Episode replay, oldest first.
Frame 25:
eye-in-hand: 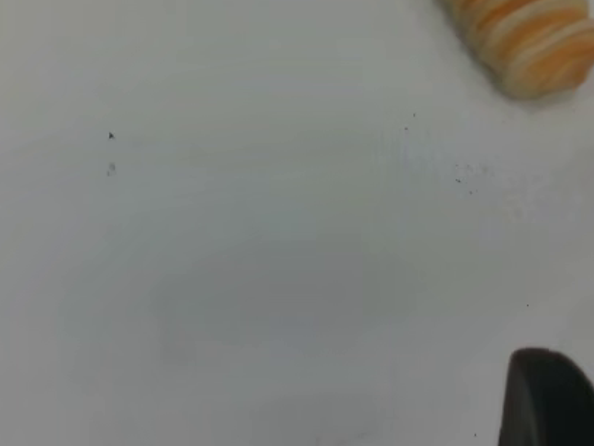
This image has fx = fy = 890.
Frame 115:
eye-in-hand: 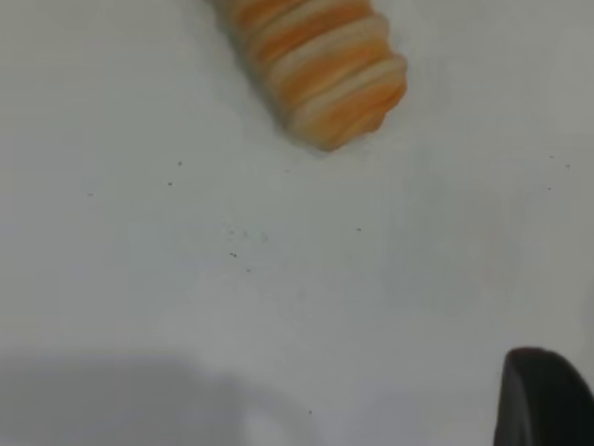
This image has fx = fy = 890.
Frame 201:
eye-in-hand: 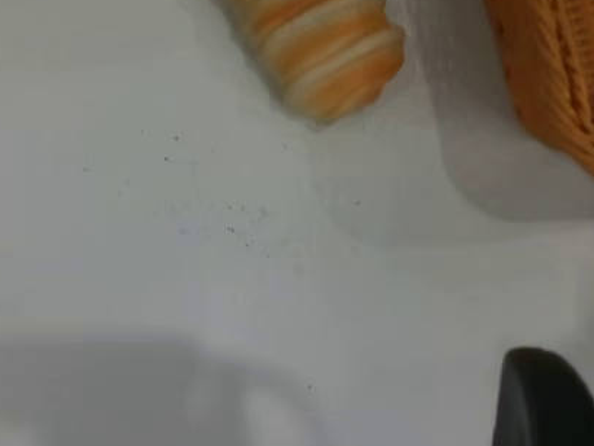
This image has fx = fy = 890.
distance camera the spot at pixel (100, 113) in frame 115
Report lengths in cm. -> About 39.1 cm.
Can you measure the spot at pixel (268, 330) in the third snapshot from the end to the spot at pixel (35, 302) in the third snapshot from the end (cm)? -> ~12.1 cm
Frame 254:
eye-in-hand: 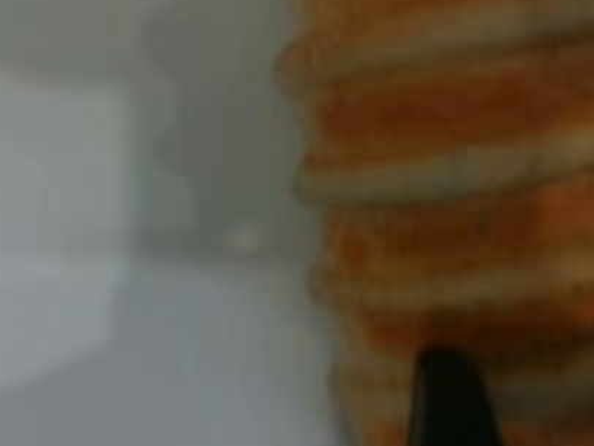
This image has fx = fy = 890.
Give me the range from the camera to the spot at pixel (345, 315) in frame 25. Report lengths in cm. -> 44.7 cm from the camera.
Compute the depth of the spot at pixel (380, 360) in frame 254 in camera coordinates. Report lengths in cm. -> Around 13.0 cm.
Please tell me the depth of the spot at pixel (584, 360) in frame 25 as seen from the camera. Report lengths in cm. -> Around 43.4 cm.
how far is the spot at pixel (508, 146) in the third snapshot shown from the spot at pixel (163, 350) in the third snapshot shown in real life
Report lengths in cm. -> About 18.5 cm.
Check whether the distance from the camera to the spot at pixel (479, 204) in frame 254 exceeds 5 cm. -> yes
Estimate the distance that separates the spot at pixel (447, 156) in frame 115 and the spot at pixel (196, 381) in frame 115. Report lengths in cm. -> Straight line: 15.6 cm.
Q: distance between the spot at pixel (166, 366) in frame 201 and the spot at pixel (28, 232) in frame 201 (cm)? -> 8.1 cm or so.
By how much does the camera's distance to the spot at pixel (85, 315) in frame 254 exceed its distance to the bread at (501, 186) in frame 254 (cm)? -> 3.2 cm behind.
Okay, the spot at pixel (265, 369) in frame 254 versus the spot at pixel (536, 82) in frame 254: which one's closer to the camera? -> The spot at pixel (536, 82) in frame 254, it seems.
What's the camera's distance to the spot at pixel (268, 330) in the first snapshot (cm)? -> The depth is 44.5 cm.
